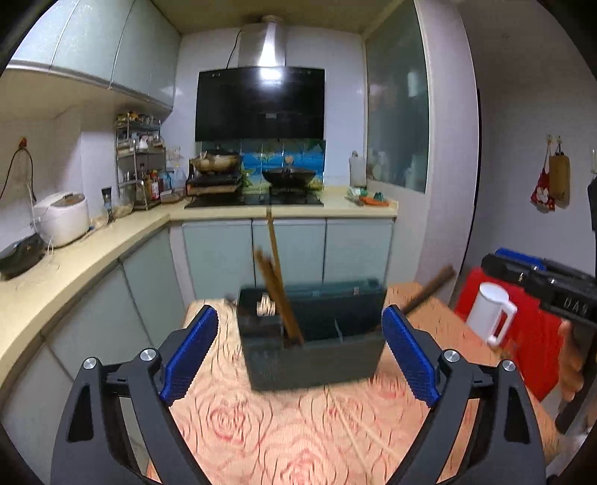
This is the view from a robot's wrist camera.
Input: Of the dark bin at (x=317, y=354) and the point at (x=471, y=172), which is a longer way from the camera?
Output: The point at (x=471, y=172).
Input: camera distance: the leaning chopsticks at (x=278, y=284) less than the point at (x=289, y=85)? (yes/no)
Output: Yes.
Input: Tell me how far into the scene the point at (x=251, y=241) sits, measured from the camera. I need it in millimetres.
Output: 1134 mm.
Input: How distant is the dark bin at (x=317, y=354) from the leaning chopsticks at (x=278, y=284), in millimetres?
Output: 139 mm.
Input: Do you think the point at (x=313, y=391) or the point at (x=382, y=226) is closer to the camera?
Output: The point at (x=313, y=391).
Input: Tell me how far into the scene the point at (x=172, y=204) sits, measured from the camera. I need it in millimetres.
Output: 1234 mm.
